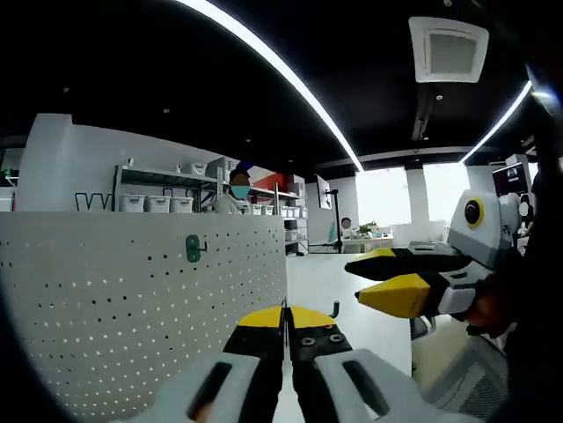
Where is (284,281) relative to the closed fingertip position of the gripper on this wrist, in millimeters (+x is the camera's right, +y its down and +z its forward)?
(5, 121, 365)

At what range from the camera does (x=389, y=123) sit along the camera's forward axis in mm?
3124

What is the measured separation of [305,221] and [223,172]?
2.97 metres

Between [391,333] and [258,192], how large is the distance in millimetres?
3603

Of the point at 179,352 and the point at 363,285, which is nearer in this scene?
the point at 179,352

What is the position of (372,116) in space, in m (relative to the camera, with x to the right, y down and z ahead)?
(1.728, -1.978, 2.937)

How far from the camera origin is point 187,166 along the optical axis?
2481 mm

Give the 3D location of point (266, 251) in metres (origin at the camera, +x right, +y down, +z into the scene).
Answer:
(-0.040, 0.078, 0.435)

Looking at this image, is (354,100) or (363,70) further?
(354,100)

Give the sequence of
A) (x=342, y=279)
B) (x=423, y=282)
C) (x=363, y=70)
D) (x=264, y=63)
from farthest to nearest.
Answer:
(x=363, y=70), (x=264, y=63), (x=342, y=279), (x=423, y=282)

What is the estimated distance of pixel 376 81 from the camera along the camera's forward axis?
6.287 ft

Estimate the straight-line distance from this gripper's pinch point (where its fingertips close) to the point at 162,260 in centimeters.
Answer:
20.4

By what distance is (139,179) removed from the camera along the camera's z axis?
1.92m

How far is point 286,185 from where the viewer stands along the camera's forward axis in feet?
17.28

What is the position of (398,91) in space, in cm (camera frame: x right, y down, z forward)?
(183.0, -203.6, 203.5)

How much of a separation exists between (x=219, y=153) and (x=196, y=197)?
1.08m

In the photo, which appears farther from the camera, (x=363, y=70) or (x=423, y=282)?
(x=363, y=70)

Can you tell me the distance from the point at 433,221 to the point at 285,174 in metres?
4.90

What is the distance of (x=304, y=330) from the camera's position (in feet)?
0.24

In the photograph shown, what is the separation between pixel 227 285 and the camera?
0.33 metres

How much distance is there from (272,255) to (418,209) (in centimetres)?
596.4

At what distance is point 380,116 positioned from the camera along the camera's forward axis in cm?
290.9

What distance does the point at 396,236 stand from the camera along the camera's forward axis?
4935 millimetres

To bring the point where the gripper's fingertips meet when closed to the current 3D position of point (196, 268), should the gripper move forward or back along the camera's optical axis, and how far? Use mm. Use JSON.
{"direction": "forward", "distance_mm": 152}

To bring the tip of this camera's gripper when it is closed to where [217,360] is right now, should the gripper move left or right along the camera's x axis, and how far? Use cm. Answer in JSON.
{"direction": "left", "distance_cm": 2.1}

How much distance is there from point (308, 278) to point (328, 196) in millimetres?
1447

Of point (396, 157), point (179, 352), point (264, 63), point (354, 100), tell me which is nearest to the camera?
point (179, 352)
